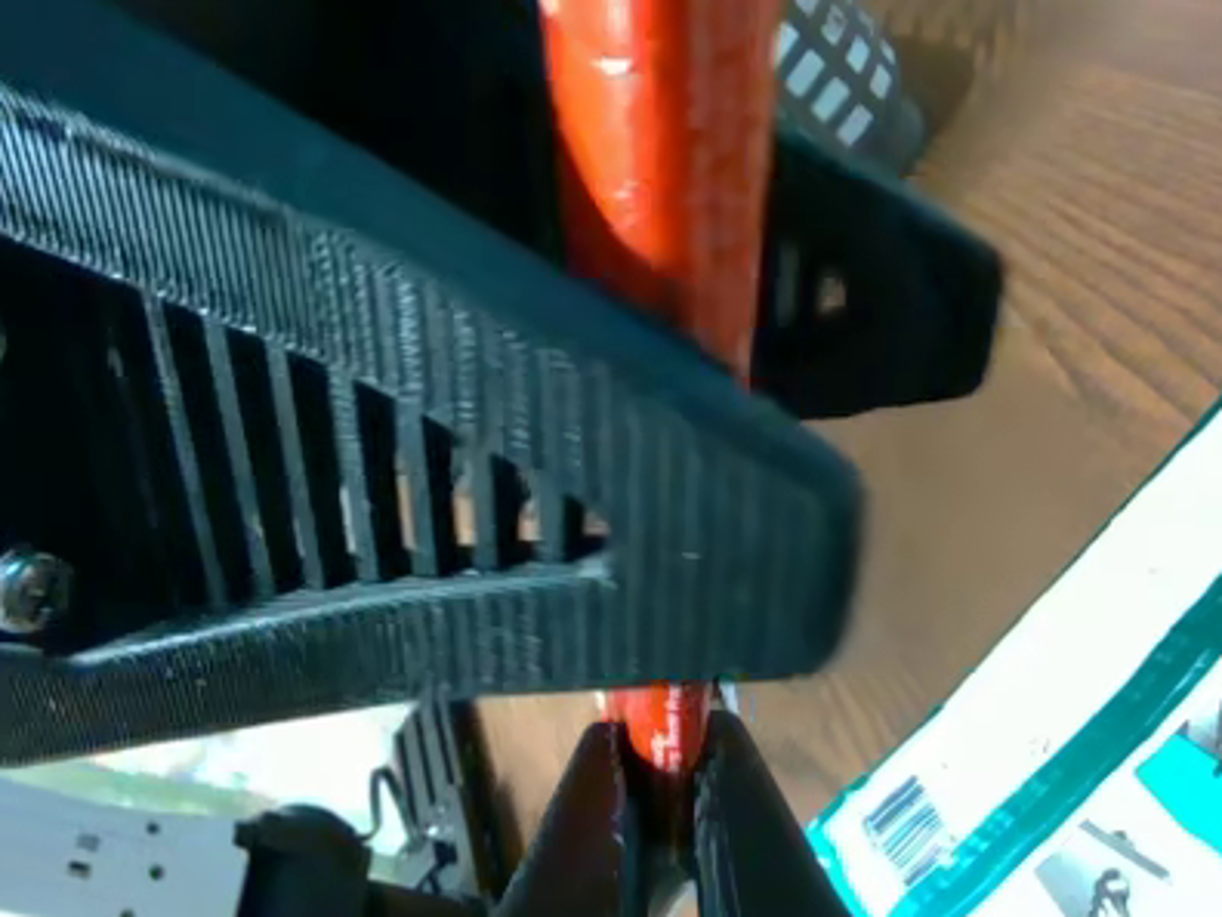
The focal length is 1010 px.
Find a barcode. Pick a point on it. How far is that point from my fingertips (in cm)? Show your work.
Where the fingertips would meet: at (639, 801), depth ≈ 9.5 cm
Barcode: at (908, 829), depth ≈ 37.3 cm
Ahead = object depth − fingertip depth = 37.3 − 9.5 = 27.8 cm
Right of the fingertips ≈ 10.0 cm
Down from the fingertips ≈ 11.3 cm
Total distance = √(ahead² + right² + down²) = √(27.8² + 10.0² + 11.3²) = 31.6 cm
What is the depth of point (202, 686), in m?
0.076
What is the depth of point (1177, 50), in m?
0.464
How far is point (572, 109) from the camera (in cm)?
5.8
